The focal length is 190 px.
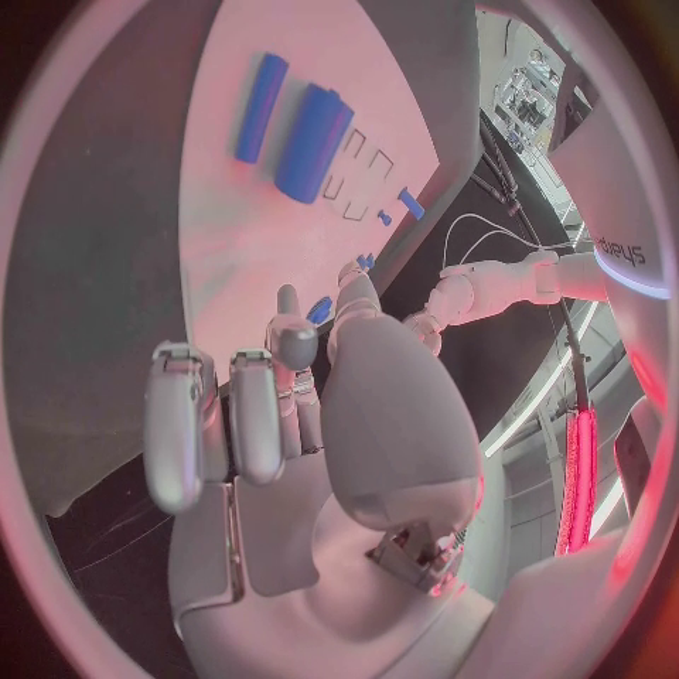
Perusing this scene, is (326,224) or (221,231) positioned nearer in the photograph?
(221,231)

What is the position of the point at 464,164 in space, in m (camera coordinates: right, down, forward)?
(0.368, -0.389, 0.369)

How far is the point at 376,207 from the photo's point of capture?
24.9 cm

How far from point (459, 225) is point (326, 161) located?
2.409 ft

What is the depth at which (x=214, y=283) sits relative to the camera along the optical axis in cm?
15.0

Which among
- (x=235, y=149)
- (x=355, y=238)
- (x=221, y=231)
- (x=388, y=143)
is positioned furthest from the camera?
(x=355, y=238)

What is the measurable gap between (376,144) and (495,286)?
0.396 m

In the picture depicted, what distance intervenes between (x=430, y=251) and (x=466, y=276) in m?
0.354

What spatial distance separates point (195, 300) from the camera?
0.145 meters

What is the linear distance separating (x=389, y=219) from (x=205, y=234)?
23.5 centimetres

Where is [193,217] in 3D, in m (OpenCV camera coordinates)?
(-0.092, -0.064, 0.096)

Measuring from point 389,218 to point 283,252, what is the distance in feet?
0.525

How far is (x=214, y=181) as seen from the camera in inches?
3.57

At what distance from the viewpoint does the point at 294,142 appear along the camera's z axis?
9.6 centimetres

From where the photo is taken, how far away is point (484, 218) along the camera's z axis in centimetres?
52.6

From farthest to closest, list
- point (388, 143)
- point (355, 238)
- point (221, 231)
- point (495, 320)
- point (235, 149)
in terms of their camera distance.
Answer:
point (495, 320), point (355, 238), point (388, 143), point (221, 231), point (235, 149)

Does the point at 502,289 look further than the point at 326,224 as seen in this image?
Yes

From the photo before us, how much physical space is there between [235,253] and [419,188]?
1.118 feet

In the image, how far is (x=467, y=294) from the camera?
37.1cm

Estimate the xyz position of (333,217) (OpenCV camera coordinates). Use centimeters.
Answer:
(0.1, -11.4, 20.6)

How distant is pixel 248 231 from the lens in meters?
0.140

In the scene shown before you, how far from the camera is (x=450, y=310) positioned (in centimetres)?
39.1

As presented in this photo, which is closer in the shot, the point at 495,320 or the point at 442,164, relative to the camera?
the point at 442,164
